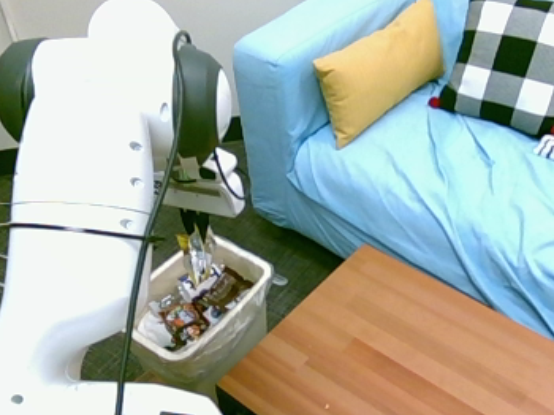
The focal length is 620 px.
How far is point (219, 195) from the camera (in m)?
1.129
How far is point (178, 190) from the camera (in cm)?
115.4
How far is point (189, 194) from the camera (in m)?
1.149
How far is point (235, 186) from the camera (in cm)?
111.8
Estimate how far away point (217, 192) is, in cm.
112.6
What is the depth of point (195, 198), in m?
1.150
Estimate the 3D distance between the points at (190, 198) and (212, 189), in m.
0.056
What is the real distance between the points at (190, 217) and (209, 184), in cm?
11.3
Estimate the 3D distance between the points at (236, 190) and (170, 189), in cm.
13.3
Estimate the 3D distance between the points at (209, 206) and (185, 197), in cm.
4.9
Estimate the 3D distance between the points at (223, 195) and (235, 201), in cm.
2.3
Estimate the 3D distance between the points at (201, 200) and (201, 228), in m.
0.072
